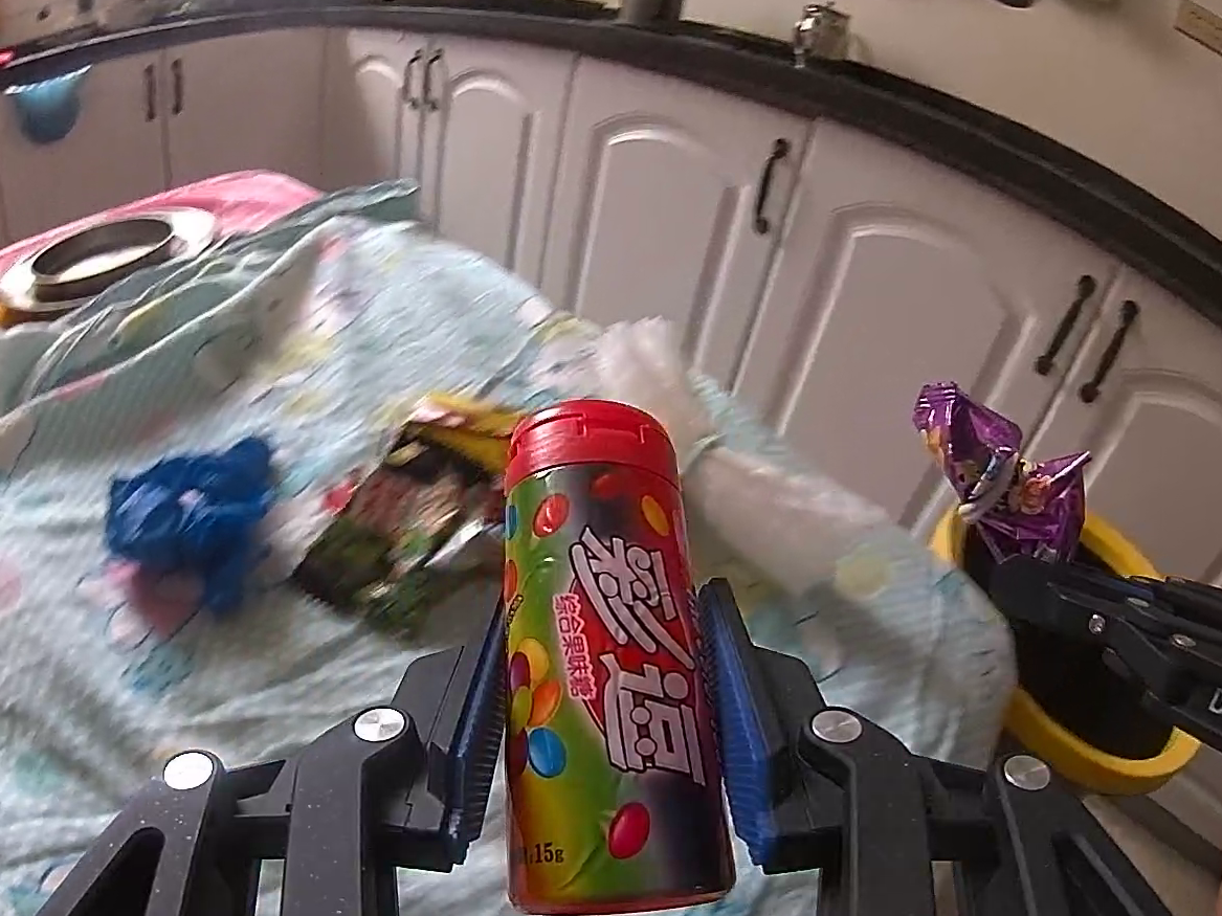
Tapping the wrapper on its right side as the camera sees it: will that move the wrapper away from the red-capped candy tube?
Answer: No.
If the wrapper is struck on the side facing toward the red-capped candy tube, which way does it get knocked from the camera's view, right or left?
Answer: Right.
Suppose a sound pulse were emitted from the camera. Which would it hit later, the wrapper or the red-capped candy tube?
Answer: The wrapper.
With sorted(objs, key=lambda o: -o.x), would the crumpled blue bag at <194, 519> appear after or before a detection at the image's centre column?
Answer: After.
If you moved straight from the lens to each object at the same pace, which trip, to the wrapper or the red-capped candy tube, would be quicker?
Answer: The red-capped candy tube.
